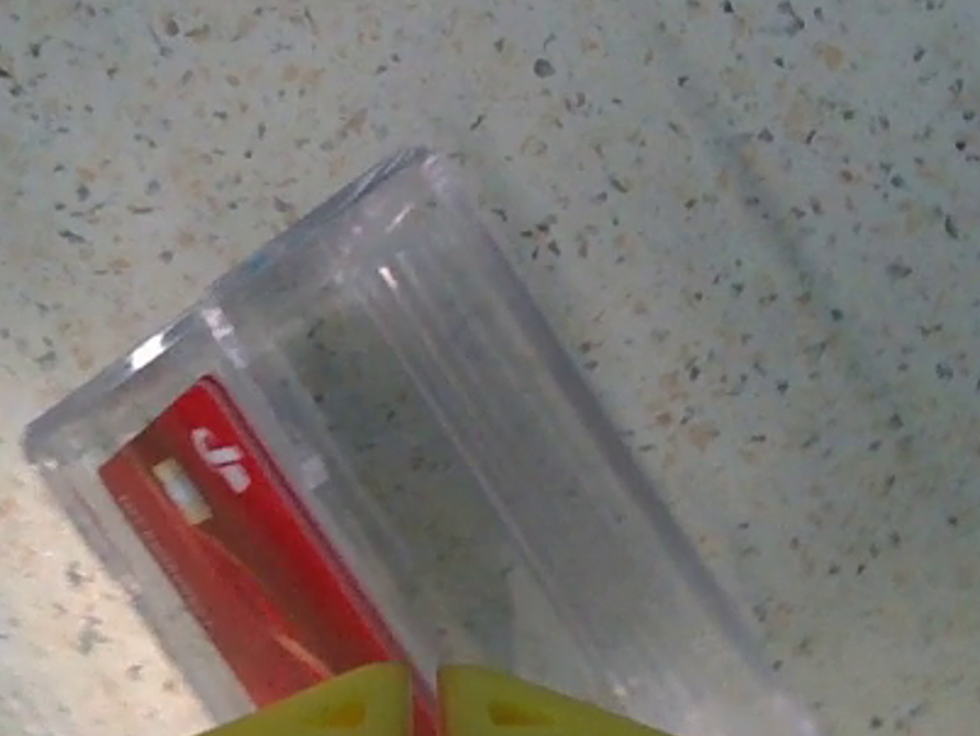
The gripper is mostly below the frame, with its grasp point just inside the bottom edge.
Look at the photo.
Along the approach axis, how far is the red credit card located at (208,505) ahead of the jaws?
Approx. 4.7 centimeters
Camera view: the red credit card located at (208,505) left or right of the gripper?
Left
